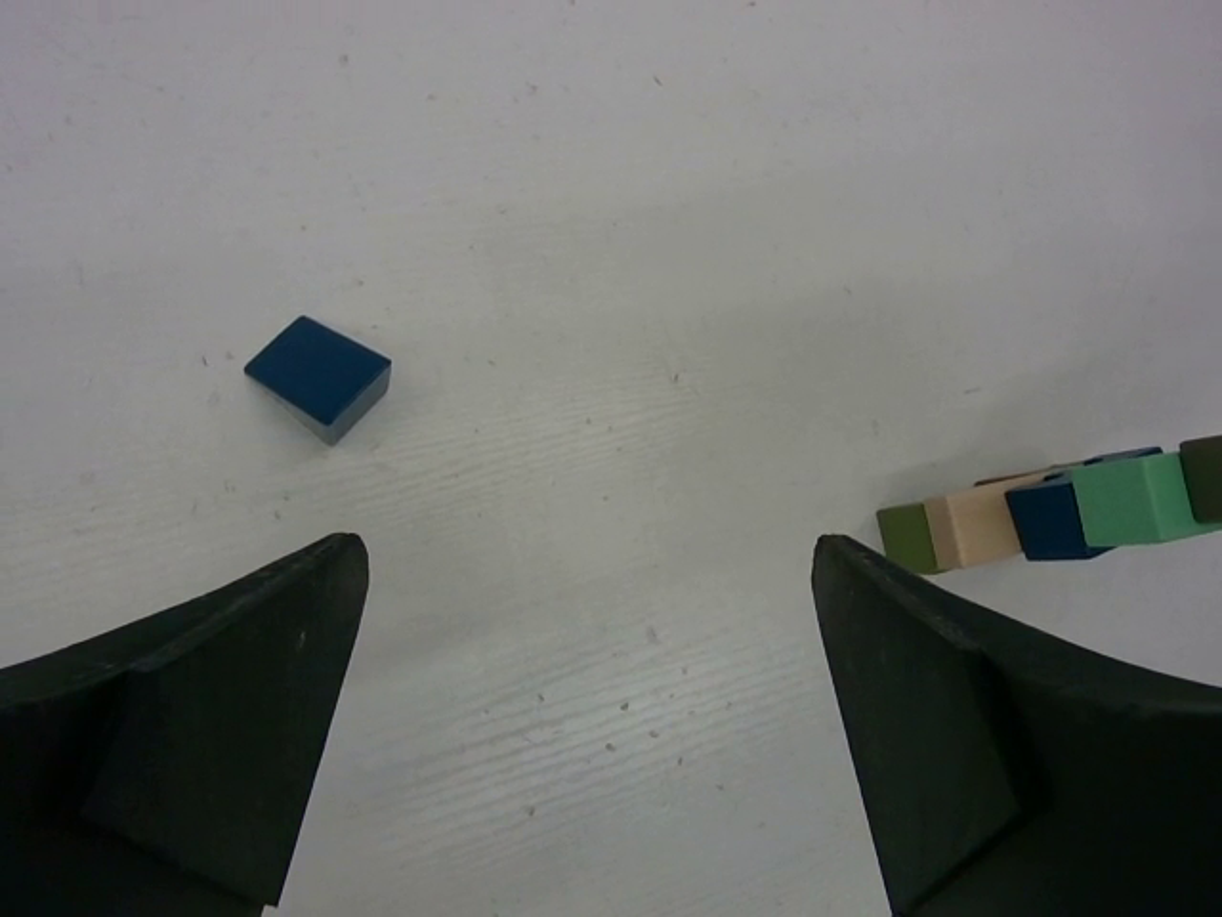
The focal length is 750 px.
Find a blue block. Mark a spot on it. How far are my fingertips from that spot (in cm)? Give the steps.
Where the fingertips would meet: at (581, 587), depth ≈ 14.8 cm
Blue block: at (329, 381), depth ≈ 24.1 cm
Forward = object depth - fingertip depth = 24.1 - 14.8 = 9.3 cm
Right of the fingertips ≈ -8.7 cm
Down from the fingertips ≈ -5.1 cm
Straight-line distance = √(forward² + right² + down²) = √(9.3² + (-8.7)² + (-5.1)²) = 13.7 cm
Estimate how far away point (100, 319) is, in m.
0.247
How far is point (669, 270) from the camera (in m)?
0.324
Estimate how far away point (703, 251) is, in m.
0.332
